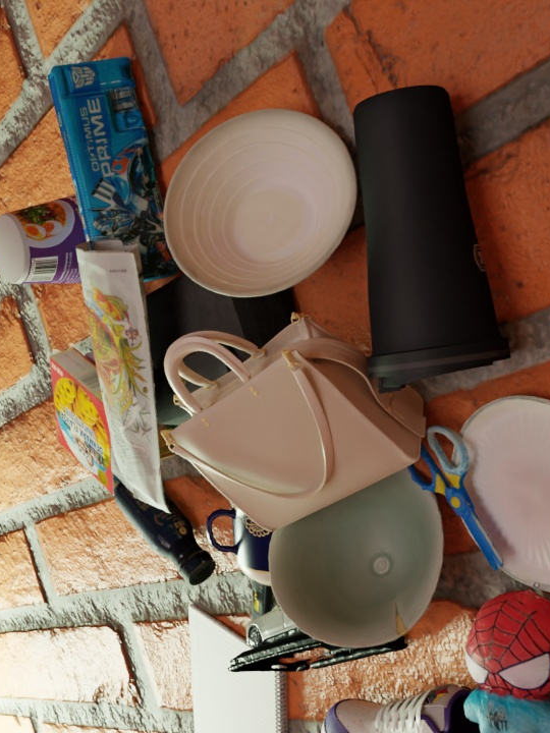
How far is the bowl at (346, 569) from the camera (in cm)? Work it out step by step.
Opposite edges: (279, 606), (443, 527)
Physical size across the line of sight: about 16.3 cm
Apparent size = sqrt((443 - 279)^2 + (606 - 527)^2) = 182 px
Focal length: about 930 px
Depth = focal length * physical size / apparent size = 930 * 16.3 / 182 = 83.3 cm
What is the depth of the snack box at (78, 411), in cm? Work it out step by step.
Opposite edges: (75, 348), (104, 486)
Physical size across the line of sight: about 18.1 cm
Apparent size = sqrt((104 - 75)^2 + (486 - 348)^2) = 141 px
Depth = focal length * physical size / apparent size = 930 * 18.1 / 141 = 119.4 cm
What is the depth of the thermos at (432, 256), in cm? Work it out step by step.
Opposite edges: (374, 95), (441, 375)
Physical size across the line of sight: about 21.9 cm
Apparent size = sqrt((441 - 374)^2 + (375 - 95)^2) = 288 px
Depth = focal length * physical size / apparent size = 930 * 21.9 / 288 = 70.7 cm
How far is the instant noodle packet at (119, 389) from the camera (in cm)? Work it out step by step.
Opposite edges: (105, 240), (141, 500)
Physical size across the line of sight: about 27.0 cm
Apparent size = sqrt((141 - 105)^2 + (500 - 240)^2) = 262 px
Depth = focal length * physical size / apparent size = 930 * 27.0 / 262 = 95.8 cm
